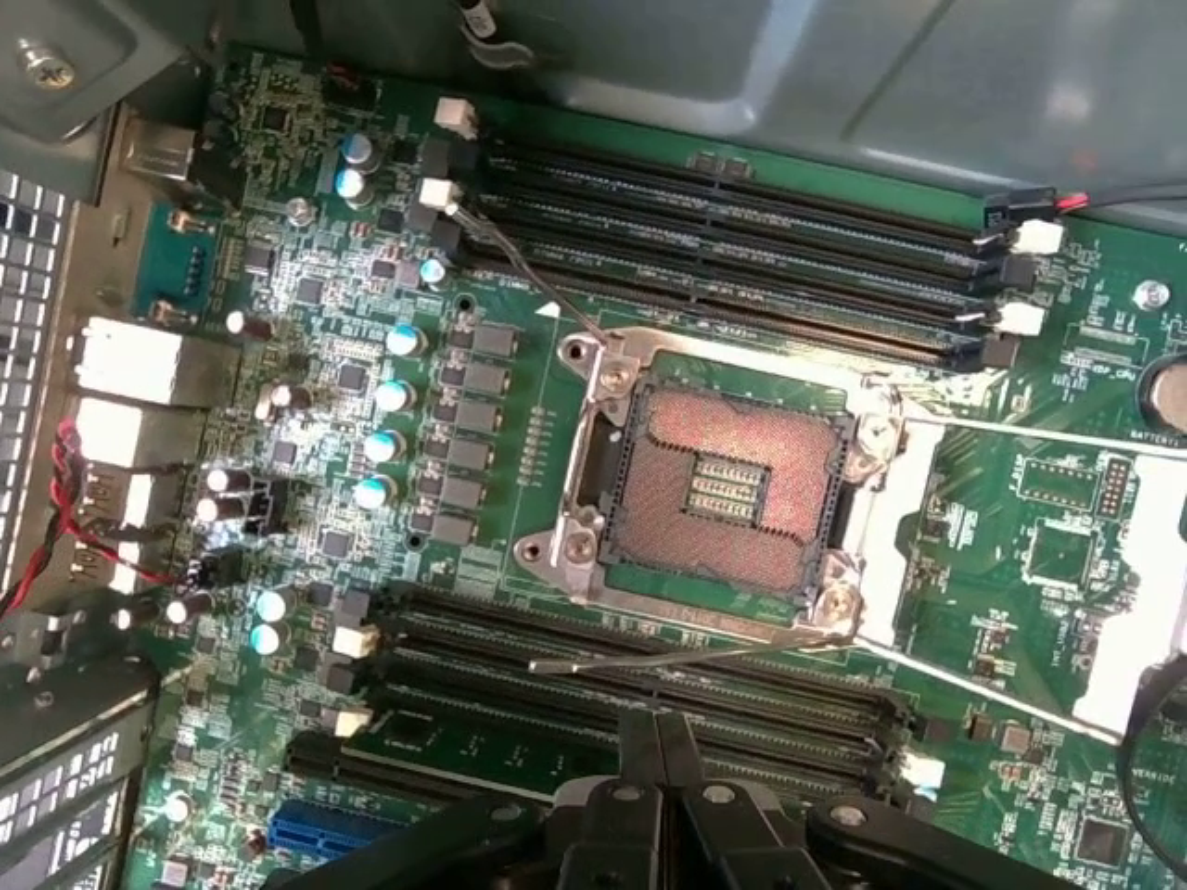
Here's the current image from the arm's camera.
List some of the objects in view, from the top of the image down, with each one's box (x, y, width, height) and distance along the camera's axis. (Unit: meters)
1. green motherboard: [124, 48, 1063, 840], 0.202 m
2. cylindrical capacitor: [341, 132, 41, 42], 0.192 m
3. cylindrical capacitor: [336, 167, 39, 43], 0.192 m
4. cylindrical capacitor: [286, 197, 31, 31], 0.199 m
5. metal screw: [1131, 280, 41, 32], 0.194 m
6. cylindrical capacitor: [224, 310, 50, 31], 0.190 m
7. cylindrical capacitor: [386, 323, 41, 35], 0.193 m
8. cylindrical capacitor: [375, 380, 40, 33], 0.193 m
9. cylindrical capacitor: [269, 384, 44, 26], 0.191 m
10. cylindrical capacitor: [364, 430, 42, 34], 0.194 m
11. cylindrical capacitor: [206, 467, 48, 28], 0.194 m
12. cylindrical capacitor: [352, 477, 45, 33], 0.194 m
13. cylindrical capacitor: [195, 497, 52, 26], 0.192 m
14. cylindrical capacitor: [254, 588, 41, 35], 0.196 m
15. cylindrical capacitor: [165, 591, 48, 34], 0.193 m
16. cylindrical capacitor: [249, 625, 40, 31], 0.196 m
17. blue PCIe slot: [267, 799, 132, 61], 0.196 m
18. metal screw: [829, 805, 37, 22], 0.099 m

